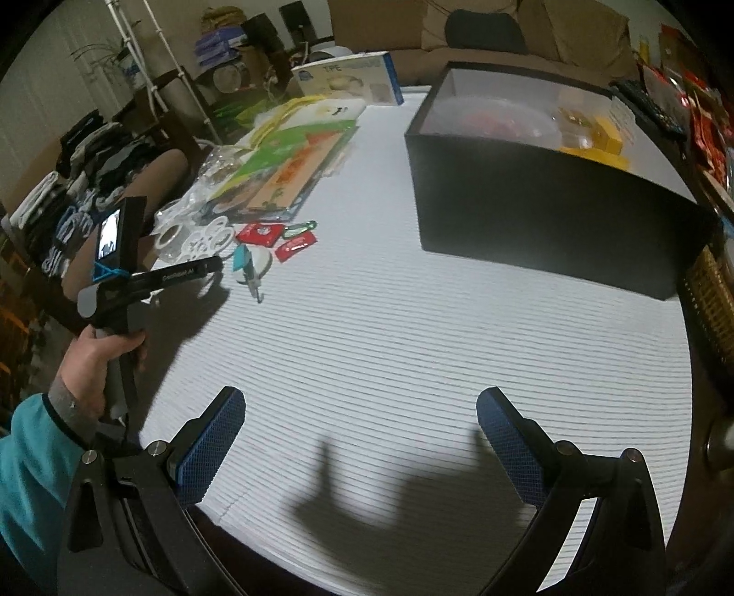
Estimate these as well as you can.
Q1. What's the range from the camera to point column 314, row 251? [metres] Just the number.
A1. 0.298

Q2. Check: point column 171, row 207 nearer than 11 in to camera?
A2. no

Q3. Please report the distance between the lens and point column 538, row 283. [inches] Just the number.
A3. 8.5

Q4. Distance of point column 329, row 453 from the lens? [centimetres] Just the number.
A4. 18.5

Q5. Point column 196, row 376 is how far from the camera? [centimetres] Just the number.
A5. 24.8

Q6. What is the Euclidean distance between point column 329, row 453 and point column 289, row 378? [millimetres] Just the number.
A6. 71

